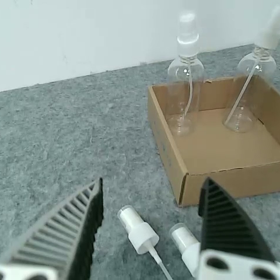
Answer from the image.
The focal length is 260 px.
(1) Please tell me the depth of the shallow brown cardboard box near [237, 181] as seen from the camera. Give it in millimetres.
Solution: I'd say 243 mm.
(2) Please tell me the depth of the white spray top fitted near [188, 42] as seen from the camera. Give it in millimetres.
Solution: I'd say 260 mm.
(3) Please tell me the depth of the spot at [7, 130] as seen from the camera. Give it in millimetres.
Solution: I'd say 339 mm.
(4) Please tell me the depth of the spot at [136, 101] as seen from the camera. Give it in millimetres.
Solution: I'd say 376 mm.
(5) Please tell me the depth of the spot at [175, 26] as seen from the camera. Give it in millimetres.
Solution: I'd say 468 mm.
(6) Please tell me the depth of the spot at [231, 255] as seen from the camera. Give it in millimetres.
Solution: I'd say 78 mm.
